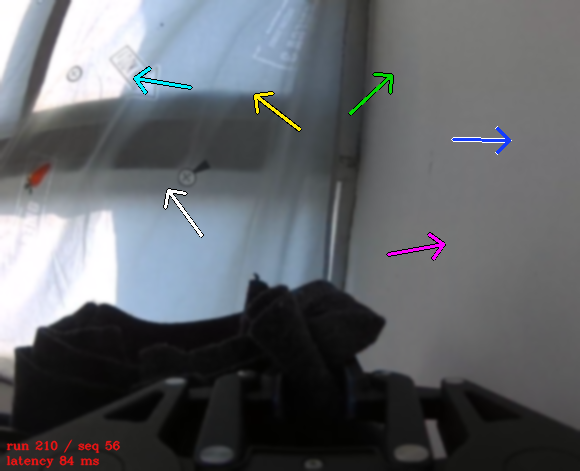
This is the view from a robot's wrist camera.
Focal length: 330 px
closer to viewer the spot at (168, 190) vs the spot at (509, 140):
The spot at (509, 140)
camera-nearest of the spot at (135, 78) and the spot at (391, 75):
The spot at (391, 75)
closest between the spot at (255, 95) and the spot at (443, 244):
The spot at (443, 244)
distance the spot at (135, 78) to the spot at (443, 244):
50.8 cm
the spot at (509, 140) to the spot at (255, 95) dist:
40.2 cm
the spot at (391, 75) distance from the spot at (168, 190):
34.3 cm
